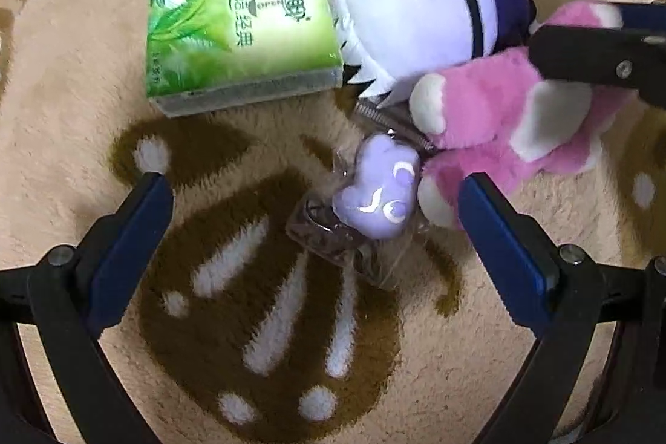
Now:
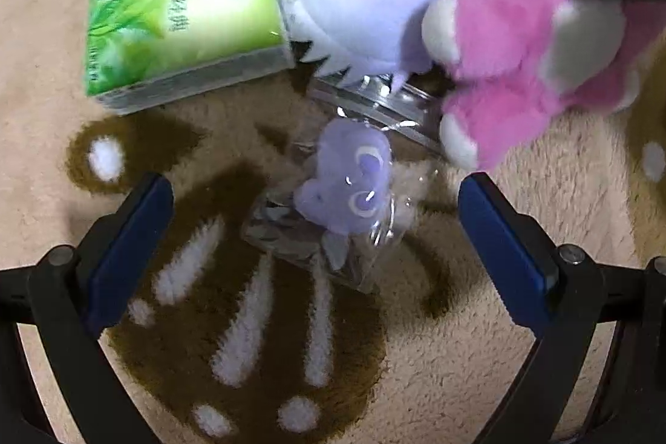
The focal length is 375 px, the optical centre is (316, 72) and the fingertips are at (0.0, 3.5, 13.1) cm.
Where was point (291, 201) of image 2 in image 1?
[330, 206]
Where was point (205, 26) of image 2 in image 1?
[270, 44]
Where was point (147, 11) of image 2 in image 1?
[213, 24]
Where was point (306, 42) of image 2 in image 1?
[356, 66]
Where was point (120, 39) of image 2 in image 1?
[184, 47]
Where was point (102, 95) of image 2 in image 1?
[160, 97]
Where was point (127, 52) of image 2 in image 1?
[192, 60]
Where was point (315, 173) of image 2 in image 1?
[354, 182]
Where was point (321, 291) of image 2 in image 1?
[348, 288]
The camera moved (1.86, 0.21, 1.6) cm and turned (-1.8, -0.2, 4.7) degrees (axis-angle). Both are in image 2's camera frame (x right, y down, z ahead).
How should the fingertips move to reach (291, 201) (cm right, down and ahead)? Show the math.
Match in image 1: (330, 206)
Lens distortion: small
Without the rotation = (330, 206) rotated by (1.8, 0.2, -4.7) degrees = (341, 191)
Disparity in x = 341 - 291 = 50 px
Pixels from centre = 341 - 316 = 25 px
Depth = (focal length * move right - pixels from centre * move ahead) / disparity = (375 * 1.86 - 25 * 1.6) / 50 = (697.5 - 40) / 50 = 657.5 / 50 = 13.2 cm
Right of the camera: about -0.9 cm
Down from the camera: about 4.7 cm
Offset = (right, down, depth) - fingertips = (-0.9, 4.7, 13.2) - (0.0, 3.5, 13.1) = (-0.9, 1.2, 0.1) cm
Is that point where the fingertips would close? maybe
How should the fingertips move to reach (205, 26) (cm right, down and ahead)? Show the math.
Match in image 1: (270, 44)
Lens distortion: small
Without the rotation = (270, 44) rotated by (1.8, 0.2, -4.7) degrees = (269, 36)
Disparity in x = 269 - 205 = 64 px
Pixels from centre = 269 - 316 = -47 px
Depth = (focal length * move right - pixels from centre * move ahead) / disparity = (375 * 1.86 - (-47) * 1.6) / 64 = (697.5 - (-75.2)) / 64 = 772.7 / 64 = 12.1 cm
Right of the camera = (x - centre x) * depth / focal length = (205 - 316) * 12.1 / 375 = -3.6 cm
Down from the camera = (y - centre y) * depth / focal length = (26 - 72) * 12.1 / 375 = -1.5 cm
Offset = (right, down, depth) - fingertips = (-3.6, -1.5, 12.1) - (0.0, 3.5, 13.1) = (-3.6, -5.0, -1.0) cm
Is that point where the fingertips would close? no
